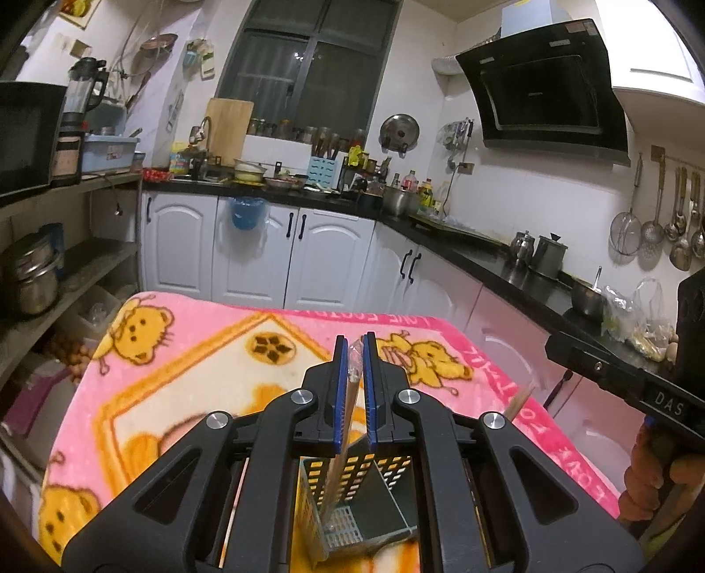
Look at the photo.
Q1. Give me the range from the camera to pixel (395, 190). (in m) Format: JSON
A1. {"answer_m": 1.415}

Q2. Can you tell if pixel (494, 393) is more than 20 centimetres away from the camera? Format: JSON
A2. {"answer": true}

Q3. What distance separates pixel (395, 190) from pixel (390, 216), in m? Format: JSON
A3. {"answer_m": 0.207}

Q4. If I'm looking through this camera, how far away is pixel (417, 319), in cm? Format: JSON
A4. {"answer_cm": 69.0}

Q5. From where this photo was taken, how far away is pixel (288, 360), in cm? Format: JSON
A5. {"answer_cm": 43.1}

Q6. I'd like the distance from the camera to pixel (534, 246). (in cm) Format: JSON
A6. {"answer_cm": 97.1}

